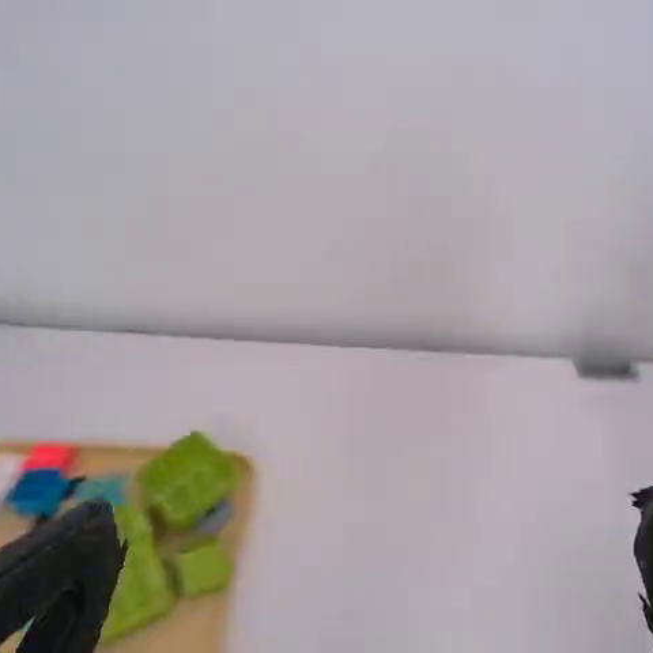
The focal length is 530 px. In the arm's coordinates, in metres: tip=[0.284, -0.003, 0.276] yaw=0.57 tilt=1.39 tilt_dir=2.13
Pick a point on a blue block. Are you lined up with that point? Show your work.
Blue block: at (38, 490)
Where the gripper would land if lowered straight down: below the image
Error right in the image ≈ -0.270 m
Error up in the image ≈ 0.214 m
Image right, in the arm's axes = (cos(yaw), sin(yaw)) = (cos(0.57), sin(0.57)) = (0.842, 0.540)
Image up, in the arm's axes = (-sin(yaw), cos(yaw)) = (-0.540, 0.842)
Move = error right · image right + error up · image up = -0.270 · (0.842, 0.540) + 0.214 · (-0.540, 0.842) = (-0.343, 0.034) m
Target = tip + move = (0.284, -0.003) + (-0.343, 0.034) = (-0.059, 0.031) m
Length of the move = √((-0.343)² + 0.034²) = 0.345 m
Lined up (within 0.02 m)? 0.345 ≥ 0.02, so no
